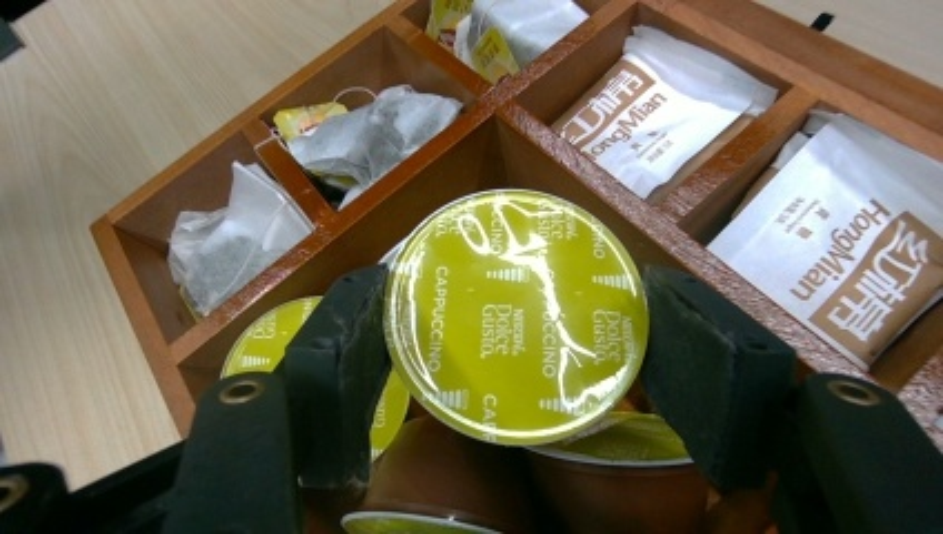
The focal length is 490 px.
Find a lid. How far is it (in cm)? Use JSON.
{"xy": [519, 312], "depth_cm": 8.2}
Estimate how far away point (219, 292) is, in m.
0.161
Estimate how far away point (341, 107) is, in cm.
18.2
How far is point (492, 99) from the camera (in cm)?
15.0
